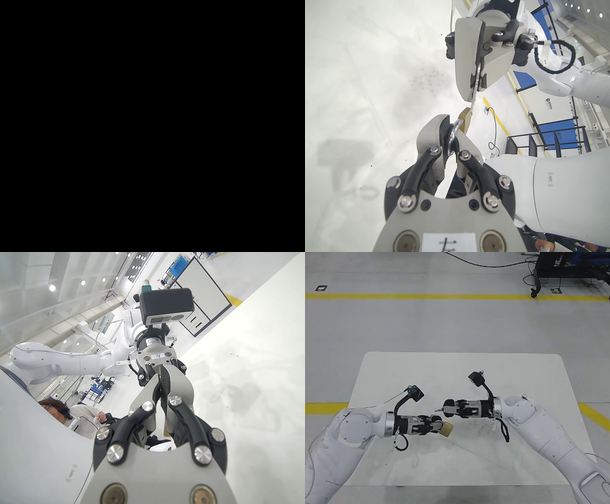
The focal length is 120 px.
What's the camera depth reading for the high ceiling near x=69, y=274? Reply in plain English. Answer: Estimated at 3.23 m.
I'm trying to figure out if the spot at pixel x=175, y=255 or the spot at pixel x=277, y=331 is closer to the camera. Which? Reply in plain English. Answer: The spot at pixel x=277, y=331.
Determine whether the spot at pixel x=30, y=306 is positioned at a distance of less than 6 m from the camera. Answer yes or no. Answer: yes
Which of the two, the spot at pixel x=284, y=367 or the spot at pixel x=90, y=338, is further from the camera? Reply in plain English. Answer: The spot at pixel x=90, y=338 sits farther back.
